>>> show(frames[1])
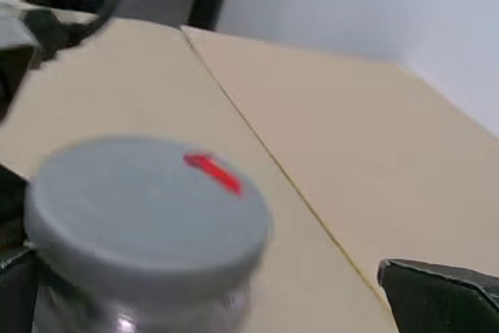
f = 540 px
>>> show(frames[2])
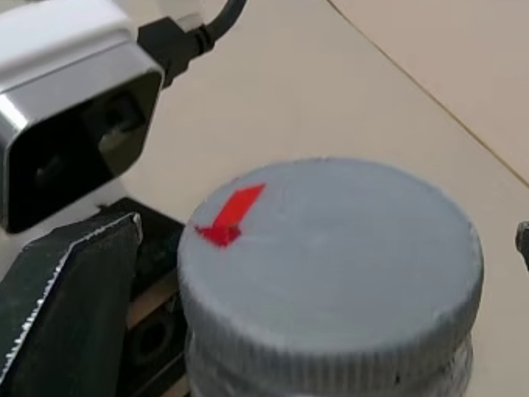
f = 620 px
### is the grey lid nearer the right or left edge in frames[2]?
Right.

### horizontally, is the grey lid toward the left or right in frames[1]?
Left.

